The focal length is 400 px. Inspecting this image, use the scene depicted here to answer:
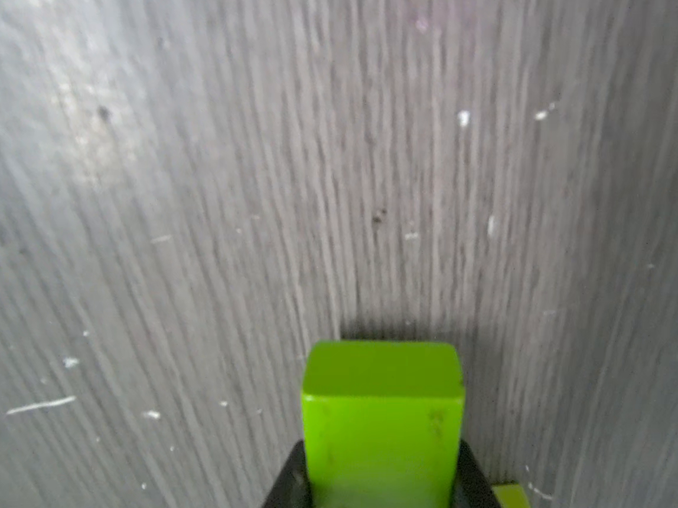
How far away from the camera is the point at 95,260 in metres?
0.084

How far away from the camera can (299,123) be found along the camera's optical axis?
0.227 feet

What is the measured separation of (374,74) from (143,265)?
57 mm

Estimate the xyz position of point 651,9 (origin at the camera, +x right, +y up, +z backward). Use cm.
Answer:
(5.1, 3.7, -5.7)

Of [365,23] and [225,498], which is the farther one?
[225,498]

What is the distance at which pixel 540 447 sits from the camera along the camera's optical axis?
0.102 m

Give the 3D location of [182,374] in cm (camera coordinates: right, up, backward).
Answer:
(-3.4, -2.5, -9.6)

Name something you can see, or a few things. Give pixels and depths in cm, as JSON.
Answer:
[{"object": "lime green block", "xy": [381, 426], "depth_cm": 7.3}]

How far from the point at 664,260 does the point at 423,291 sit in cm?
5.2

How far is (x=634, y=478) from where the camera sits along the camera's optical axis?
0.348 feet

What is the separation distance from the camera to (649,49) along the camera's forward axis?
0.194 ft

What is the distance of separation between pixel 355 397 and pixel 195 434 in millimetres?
53

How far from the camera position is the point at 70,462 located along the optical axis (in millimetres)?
112

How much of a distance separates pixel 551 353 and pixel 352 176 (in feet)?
0.198

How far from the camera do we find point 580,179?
0.070m

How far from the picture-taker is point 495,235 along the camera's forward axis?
0.076 meters

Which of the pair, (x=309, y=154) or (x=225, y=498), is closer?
(x=309, y=154)

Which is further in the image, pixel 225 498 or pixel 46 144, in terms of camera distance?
pixel 225 498
